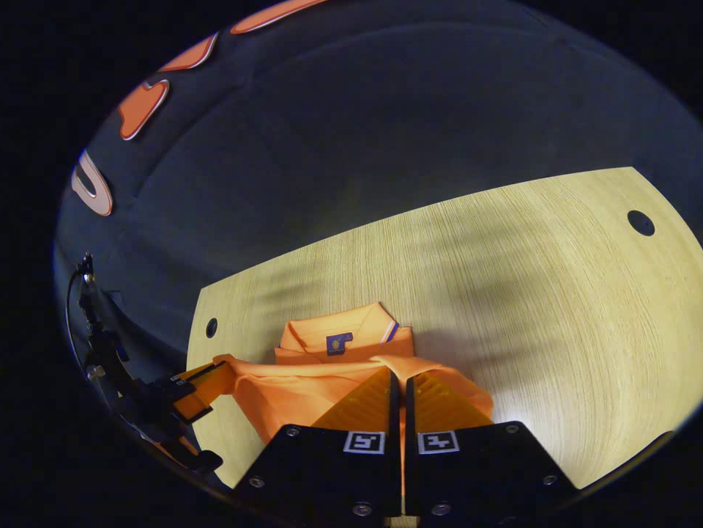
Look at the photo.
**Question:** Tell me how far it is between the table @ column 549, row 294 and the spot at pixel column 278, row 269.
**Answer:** 43.6cm

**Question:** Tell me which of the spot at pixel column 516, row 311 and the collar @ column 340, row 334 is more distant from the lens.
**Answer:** the collar @ column 340, row 334

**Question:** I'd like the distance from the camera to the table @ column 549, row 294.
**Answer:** 18.4cm

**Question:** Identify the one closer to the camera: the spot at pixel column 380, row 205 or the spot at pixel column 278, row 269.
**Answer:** the spot at pixel column 380, row 205

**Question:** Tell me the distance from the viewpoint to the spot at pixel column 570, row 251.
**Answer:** 19.1cm

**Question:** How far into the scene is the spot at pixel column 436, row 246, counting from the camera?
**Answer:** 30.0cm

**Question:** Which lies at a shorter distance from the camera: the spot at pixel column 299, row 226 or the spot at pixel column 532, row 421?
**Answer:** the spot at pixel column 532, row 421

